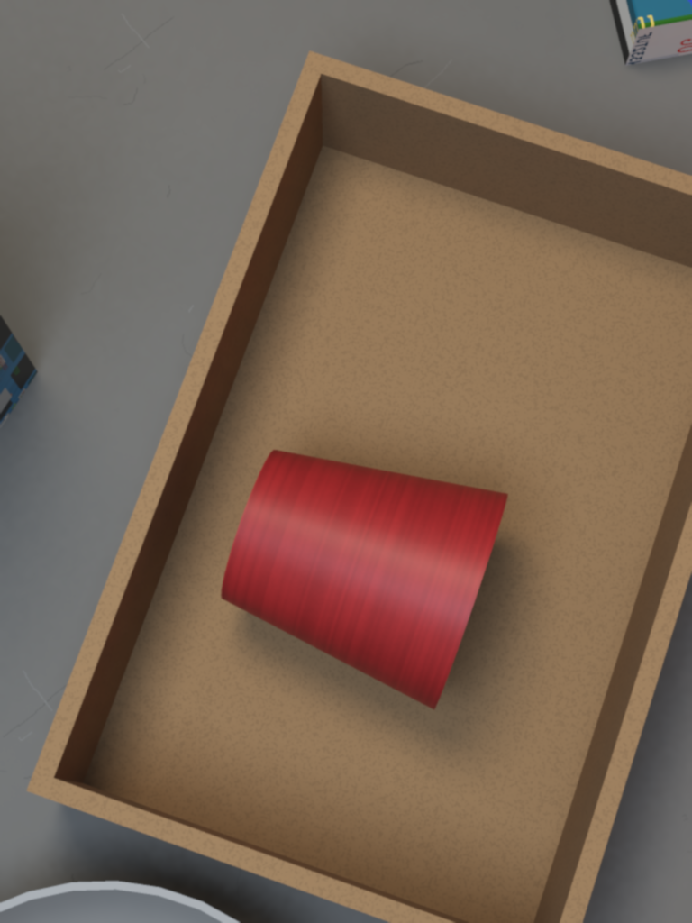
Along the camera's viewing axis, the cup @ (365, 564) is 24 inches out.
Taking depth into account, the point at (204, 694) and the point at (535, 763) are 5 inches apart.
The point at (625, 117) and the point at (54, 684) sit about 13 inches from each other.
The camera sees the point at (204, 694) at a depth of 27 inches.
In camera coordinates, the point at (619, 683) has a depth of 26 inches.
